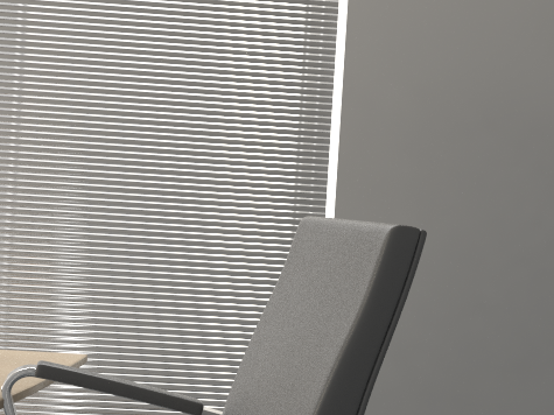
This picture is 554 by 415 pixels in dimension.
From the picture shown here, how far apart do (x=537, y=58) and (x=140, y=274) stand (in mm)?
1301

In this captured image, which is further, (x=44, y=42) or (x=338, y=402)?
(x=44, y=42)

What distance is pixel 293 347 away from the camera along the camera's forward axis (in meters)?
1.47

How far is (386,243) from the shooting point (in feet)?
4.21

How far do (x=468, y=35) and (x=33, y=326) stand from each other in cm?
150

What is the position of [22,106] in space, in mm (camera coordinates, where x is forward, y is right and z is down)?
(3033, -721, -288)

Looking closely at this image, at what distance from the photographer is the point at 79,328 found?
3.03 metres

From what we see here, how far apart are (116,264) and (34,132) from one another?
0.44 metres

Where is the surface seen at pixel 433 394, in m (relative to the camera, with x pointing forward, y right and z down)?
(2.94, 0.45, 0.54)

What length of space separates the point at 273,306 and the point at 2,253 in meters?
1.56

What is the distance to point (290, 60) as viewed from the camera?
3.02m

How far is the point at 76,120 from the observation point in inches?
119

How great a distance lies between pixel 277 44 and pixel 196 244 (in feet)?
2.04

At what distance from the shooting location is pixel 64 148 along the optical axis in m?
3.03

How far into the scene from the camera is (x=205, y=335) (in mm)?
3020

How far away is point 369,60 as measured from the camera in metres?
2.94

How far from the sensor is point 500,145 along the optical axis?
2.93 metres

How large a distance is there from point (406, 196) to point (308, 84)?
435 mm

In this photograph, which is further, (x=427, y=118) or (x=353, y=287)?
(x=427, y=118)

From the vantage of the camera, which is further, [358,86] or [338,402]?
[358,86]

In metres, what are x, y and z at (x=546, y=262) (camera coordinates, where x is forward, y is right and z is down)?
(2.93, 0.78, 0.16)
